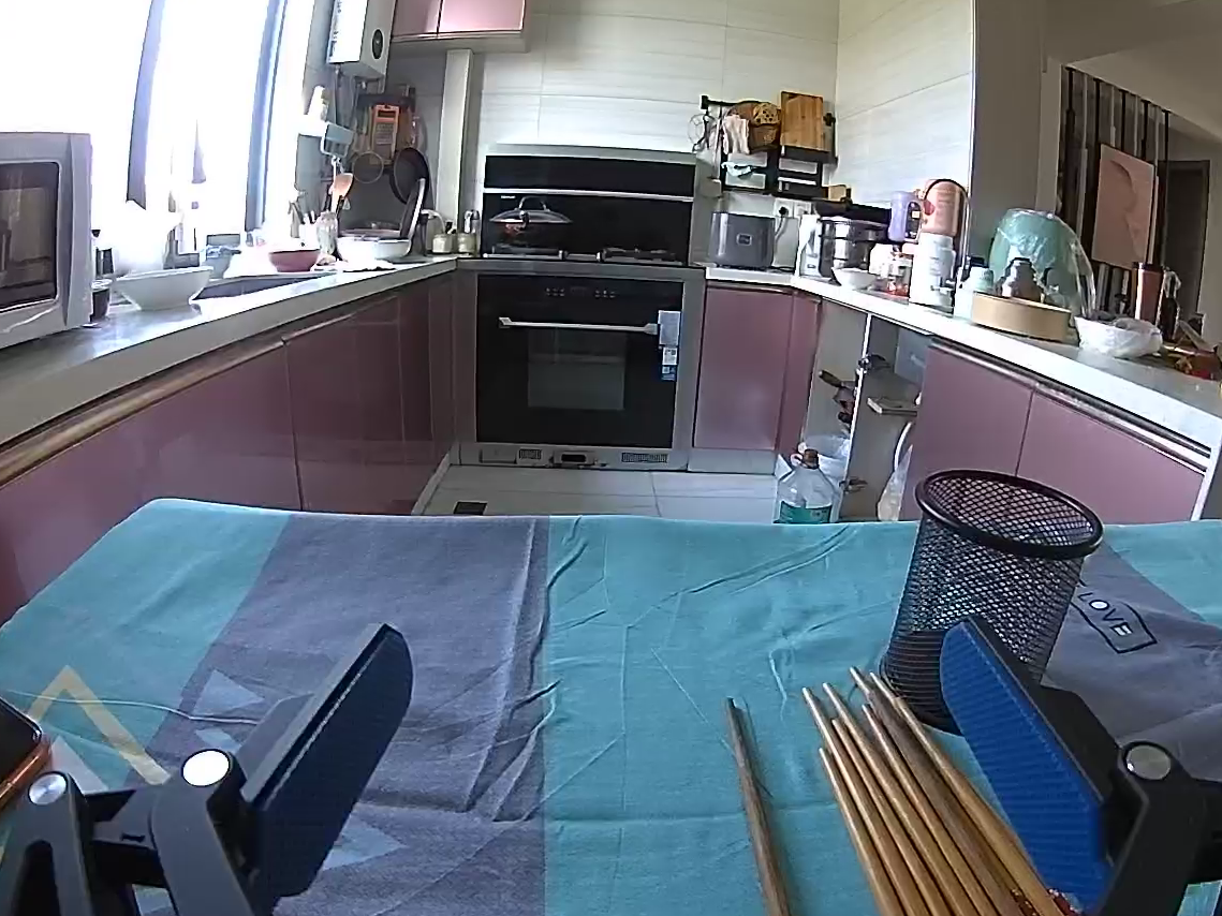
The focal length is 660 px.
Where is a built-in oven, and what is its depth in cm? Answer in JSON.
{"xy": [588, 354], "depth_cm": 234.9}
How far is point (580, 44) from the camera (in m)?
2.465
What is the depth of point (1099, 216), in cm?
291.6
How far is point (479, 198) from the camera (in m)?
2.581
